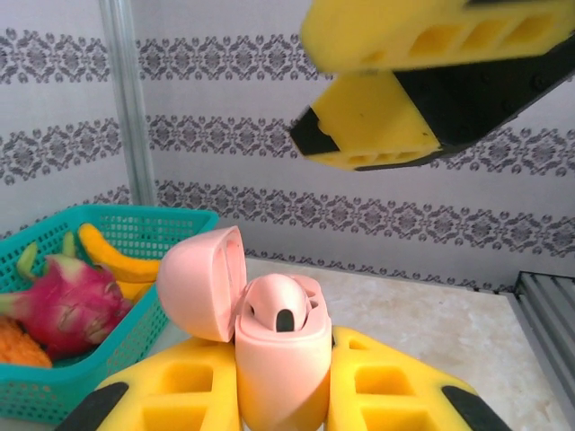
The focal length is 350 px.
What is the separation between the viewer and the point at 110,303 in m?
0.39

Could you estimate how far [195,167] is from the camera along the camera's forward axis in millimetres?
708

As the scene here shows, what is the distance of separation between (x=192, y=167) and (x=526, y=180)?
1.915 ft

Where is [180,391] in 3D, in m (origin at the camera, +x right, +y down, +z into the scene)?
(-0.020, 0.035, 0.071)

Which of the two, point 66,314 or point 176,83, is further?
point 176,83

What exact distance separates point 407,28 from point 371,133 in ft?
0.24

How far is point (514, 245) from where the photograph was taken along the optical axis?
58.2 cm

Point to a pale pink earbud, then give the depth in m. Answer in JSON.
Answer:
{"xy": [279, 307], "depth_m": 0.069}

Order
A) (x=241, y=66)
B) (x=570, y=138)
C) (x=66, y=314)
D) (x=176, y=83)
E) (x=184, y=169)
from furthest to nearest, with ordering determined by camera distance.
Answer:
(x=184, y=169) > (x=176, y=83) > (x=241, y=66) > (x=570, y=138) > (x=66, y=314)

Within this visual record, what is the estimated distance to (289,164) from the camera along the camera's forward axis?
2.128 feet

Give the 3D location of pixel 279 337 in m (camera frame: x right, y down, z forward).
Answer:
(0.000, 0.022, 0.066)

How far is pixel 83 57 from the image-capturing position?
590 mm

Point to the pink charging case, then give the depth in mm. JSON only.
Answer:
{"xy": [281, 358], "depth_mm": 65}

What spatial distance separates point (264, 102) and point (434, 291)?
42.0 cm

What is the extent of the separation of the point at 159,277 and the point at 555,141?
0.62 m

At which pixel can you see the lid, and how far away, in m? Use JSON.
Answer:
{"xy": [201, 283], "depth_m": 0.067}

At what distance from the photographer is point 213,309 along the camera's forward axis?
0.219 feet

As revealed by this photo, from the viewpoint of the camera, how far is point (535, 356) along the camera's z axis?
0.43 meters

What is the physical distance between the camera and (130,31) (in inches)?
25.10

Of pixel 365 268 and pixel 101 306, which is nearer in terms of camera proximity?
pixel 101 306
